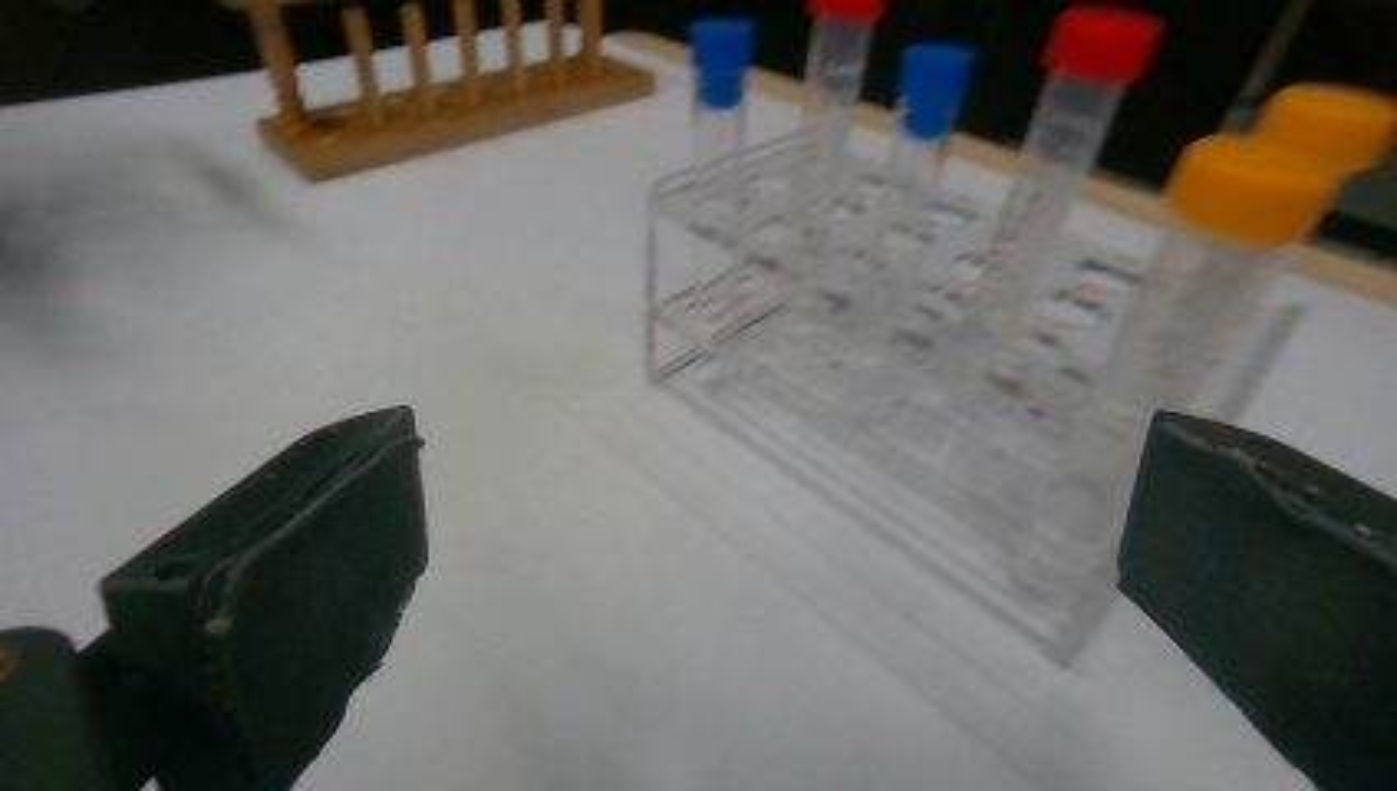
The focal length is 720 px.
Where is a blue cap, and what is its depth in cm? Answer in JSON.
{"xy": [937, 64], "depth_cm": 17.0}
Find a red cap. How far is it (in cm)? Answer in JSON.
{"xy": [1102, 41], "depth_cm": 15.9}
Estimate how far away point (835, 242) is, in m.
0.198
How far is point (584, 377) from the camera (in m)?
0.255
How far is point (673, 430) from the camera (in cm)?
23.6
